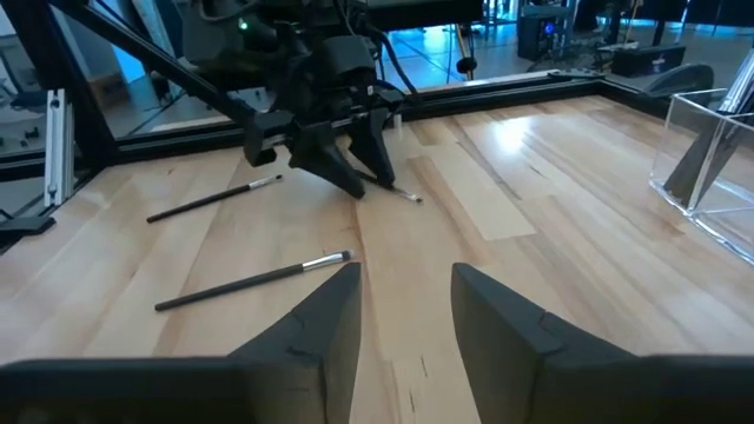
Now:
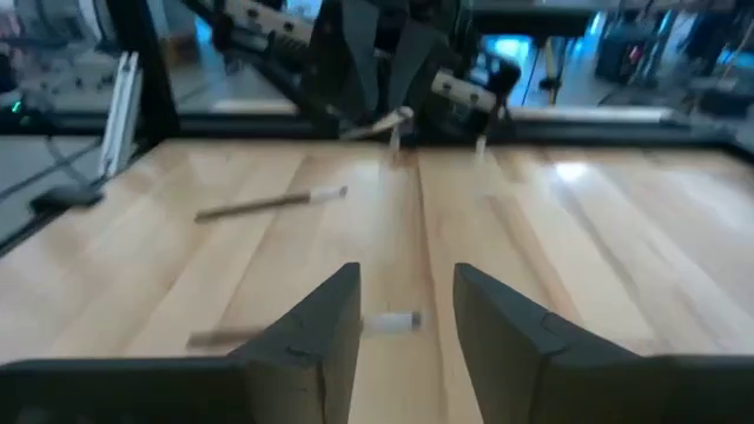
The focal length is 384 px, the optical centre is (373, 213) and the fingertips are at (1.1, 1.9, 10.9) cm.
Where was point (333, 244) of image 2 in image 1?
[275, 219]
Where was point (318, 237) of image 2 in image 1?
[261, 216]
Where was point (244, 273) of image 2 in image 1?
[198, 253]
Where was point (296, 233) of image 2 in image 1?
[241, 216]
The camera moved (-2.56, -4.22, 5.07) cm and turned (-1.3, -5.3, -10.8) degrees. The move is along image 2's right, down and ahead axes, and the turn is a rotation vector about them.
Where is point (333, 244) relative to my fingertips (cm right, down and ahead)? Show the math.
In image 1: (275, 219)
Lens distortion: small
With the camera's turn undone = (275, 219) rotated by (1.3, 5.3, 10.8) degrees = (313, 195)
Disparity in y = 195 - 244 = -49 px
Pixels from centre = 195 - 213 = -18 px
Depth = (focal length * move down - pixels from centre * move ahead) / disparity = (384 * (-4.22) - (-18) * 5.07) / (-49) = (-1620.48 - (-91.26)) / (-49) = -1529.22 / (-49) = 31.2 cm
Right of the camera = (x - centre x) * depth / focal length = (333 - 373) * 31.2 / 384 = -3.2 cm
Down from the camera = (y - centre y) * depth / focal length = (244 - 213) * 31.2 / 384 = 2.5 cm
Offset = (right, down, depth) - fingertips = (-3.2, 2.5, 31.2) - (1.1, 1.9, 10.9) = (-4.3, 0.6, 20.3) cm
Between the fingers? no
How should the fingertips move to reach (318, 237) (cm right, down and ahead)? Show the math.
In image 1: (261, 216)
Lens distortion: small
With the camera's turn undone = (261, 216) rotated by (1.3, 5.3, 10.8) degrees = (301, 190)
Disparity in y = 190 - 237 = -47 px
Pixels from centre = 190 - 213 = -23 px
Depth = (focal length * move down - pixels from centre * move ahead) / disparity = (384 * (-4.22) - (-23) * 5.07) / (-47) = (-1620.48 - (-116.61)) / (-47) = -1503.87 / (-47) = 32.0 cm
Right of the camera = (x - centre x) * depth / focal length = (318 - 373) * 32.0 / 384 = -4.6 cm
Down from the camera = (y - centre y) * depth / focal length = (237 - 213) * 32.0 / 384 = 2.0 cm
Offset = (right, down, depth) - fingertips = (-4.6, 2.0, 32.0) - (1.1, 1.9, 10.9) = (-5.7, 0.1, 21.1) cm
Between the fingers? no
